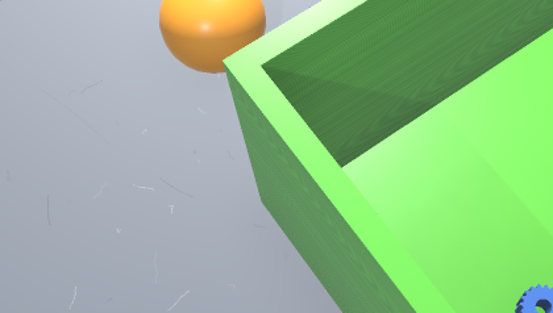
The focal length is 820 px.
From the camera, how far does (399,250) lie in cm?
32.1

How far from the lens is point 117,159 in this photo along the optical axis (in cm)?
53.9

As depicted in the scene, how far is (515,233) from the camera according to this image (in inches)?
19.36

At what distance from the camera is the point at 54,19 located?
0.590 m

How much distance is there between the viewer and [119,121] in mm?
551

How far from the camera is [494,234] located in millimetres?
493

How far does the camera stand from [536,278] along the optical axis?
0.479 meters

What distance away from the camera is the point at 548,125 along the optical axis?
1.707 ft
